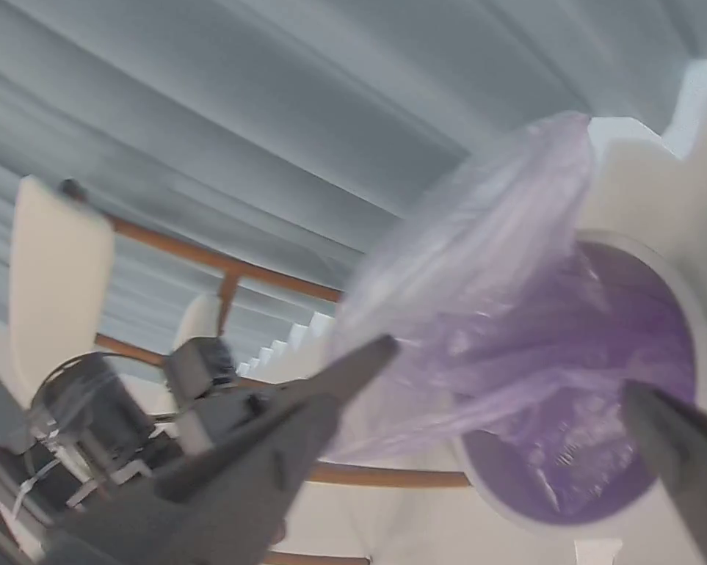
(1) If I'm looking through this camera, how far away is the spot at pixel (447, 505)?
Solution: 23.6 inches
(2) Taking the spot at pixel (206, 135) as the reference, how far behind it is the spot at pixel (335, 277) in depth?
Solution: 13.3 inches
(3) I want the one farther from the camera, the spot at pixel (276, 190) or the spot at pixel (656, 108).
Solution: The spot at pixel (276, 190)
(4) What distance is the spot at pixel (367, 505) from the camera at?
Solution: 31.7 inches
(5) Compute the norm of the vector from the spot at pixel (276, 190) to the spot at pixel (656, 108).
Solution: 25.2 inches
